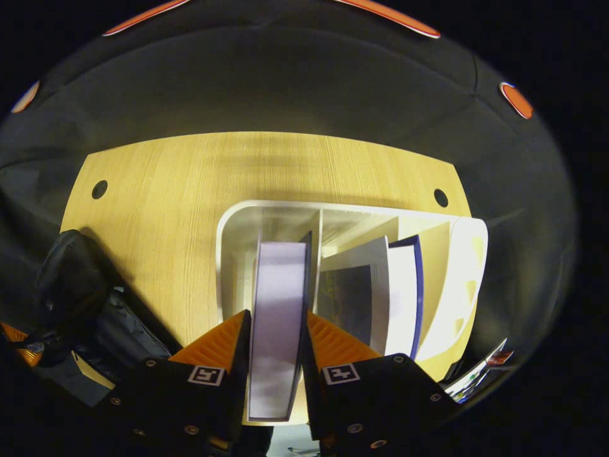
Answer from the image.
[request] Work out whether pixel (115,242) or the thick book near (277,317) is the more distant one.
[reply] Pixel (115,242).
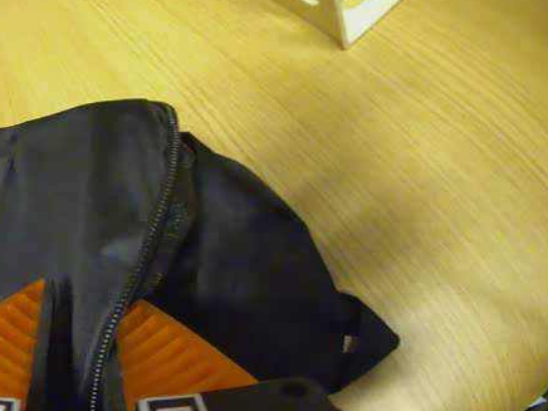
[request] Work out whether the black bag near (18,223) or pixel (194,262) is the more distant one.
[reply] The black bag near (18,223).
